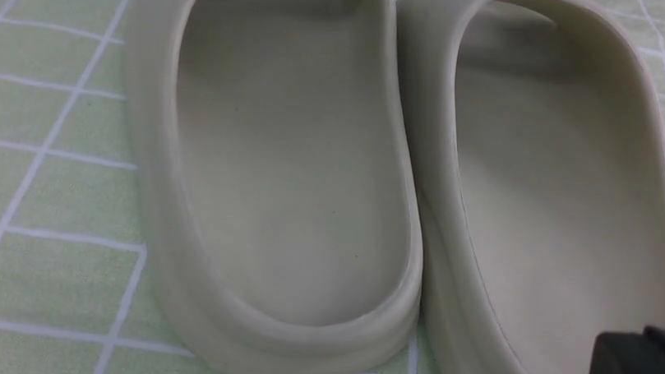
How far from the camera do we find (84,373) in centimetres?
22.5

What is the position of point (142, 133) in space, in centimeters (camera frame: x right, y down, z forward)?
(-6.6, -1.8, 26.0)

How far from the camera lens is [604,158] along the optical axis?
0.294 m

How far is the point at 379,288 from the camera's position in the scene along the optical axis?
233 millimetres

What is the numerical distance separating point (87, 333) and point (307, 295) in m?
0.070

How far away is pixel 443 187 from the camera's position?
25.3 centimetres

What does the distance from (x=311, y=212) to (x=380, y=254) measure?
3.2 cm

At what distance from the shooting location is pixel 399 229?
0.245m

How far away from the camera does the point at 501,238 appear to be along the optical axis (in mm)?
266

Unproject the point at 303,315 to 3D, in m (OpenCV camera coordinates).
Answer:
(-0.009, 0.040, 0.228)

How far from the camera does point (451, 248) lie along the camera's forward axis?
0.241 meters

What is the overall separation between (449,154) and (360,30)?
0.245 feet

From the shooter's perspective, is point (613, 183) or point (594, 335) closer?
point (594, 335)

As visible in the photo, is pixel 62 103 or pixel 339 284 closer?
pixel 339 284

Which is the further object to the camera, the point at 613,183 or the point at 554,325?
the point at 613,183

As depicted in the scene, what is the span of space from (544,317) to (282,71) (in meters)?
0.150

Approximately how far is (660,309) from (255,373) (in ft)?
0.445

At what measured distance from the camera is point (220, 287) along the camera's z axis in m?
0.215

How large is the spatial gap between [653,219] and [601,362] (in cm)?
17.5

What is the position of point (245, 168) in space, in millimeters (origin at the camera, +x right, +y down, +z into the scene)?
(-32, -7, 274)

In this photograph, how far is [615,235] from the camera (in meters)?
0.273
